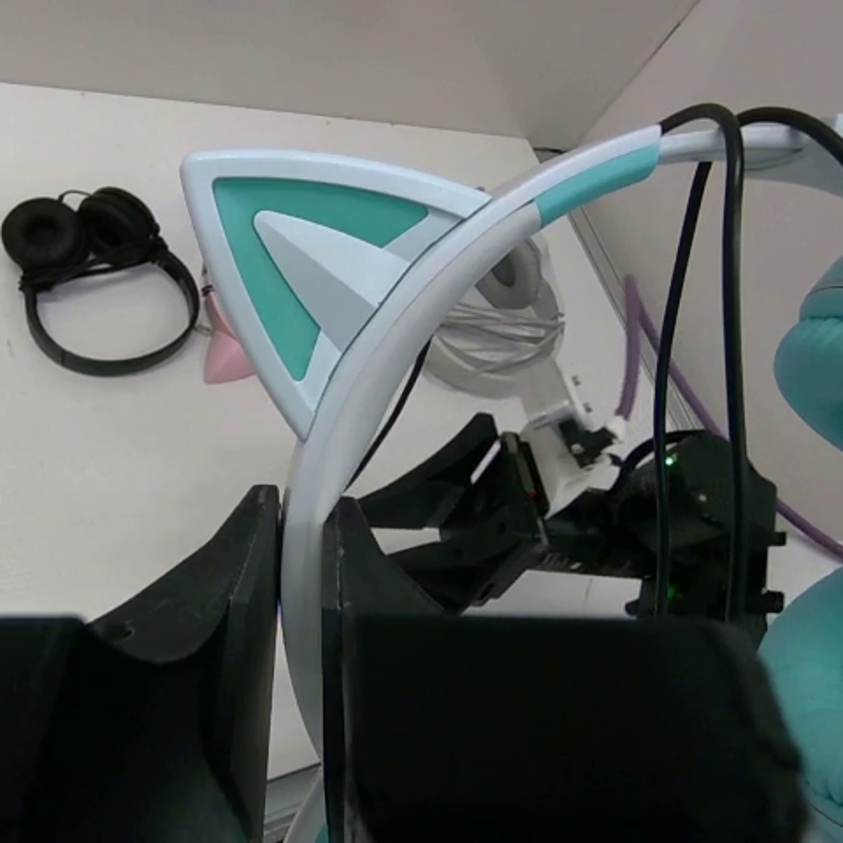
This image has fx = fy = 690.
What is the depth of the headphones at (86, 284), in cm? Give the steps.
Physical span ≈ 14.0 cm
Endpoints: (24, 304), (176, 257)
Span in pixels = sqrt((176 - 24)^2 + (304 - 257)^2) = 159 px
Distance = focal length * physical span / span in pixels = 690 * 14.0 / 159 = 60.8 cm
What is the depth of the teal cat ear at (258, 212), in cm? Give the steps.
Physical span ≈ 3.9 cm
Endpoints: (189, 159), (378, 305)
Span in pixels = sqrt((378 - 189)^2 + (305 - 159)^2) = 239 px
Distance = focal length * physical span / span in pixels = 690 * 3.9 / 239 = 11.3 cm
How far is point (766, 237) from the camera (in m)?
0.80
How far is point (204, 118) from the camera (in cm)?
77.6
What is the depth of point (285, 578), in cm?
11.5
